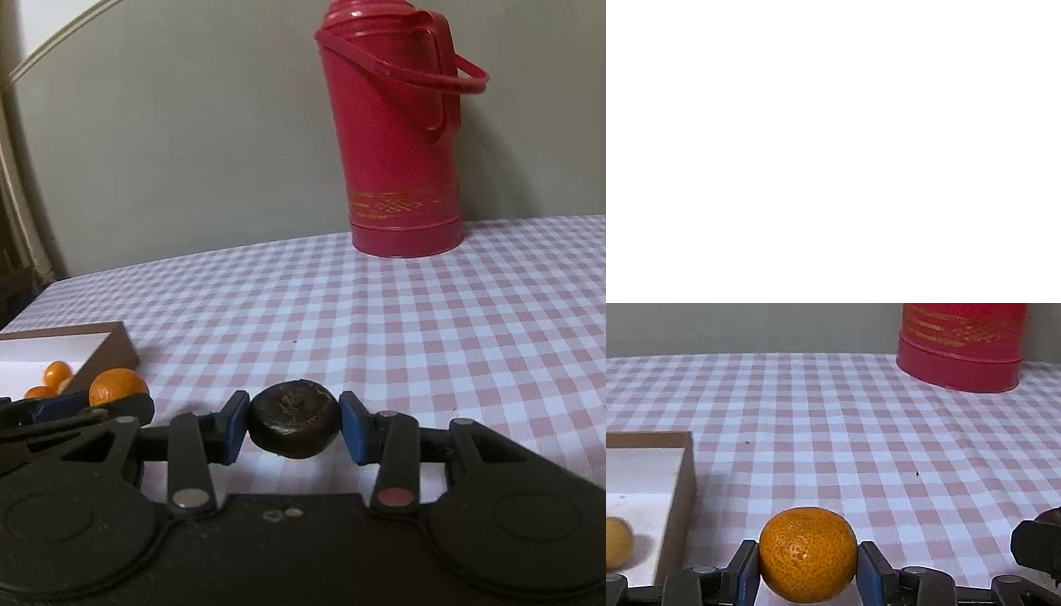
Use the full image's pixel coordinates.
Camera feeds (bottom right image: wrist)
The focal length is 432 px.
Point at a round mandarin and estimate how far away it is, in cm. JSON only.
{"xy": [807, 554], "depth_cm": 13.9}
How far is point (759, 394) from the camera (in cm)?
40.8
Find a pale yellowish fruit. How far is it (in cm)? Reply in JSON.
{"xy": [610, 539], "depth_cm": 19.9}
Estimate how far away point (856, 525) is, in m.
0.25
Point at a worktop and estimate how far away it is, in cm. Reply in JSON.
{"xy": [924, 440], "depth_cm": 33.9}
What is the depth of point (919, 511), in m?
0.26
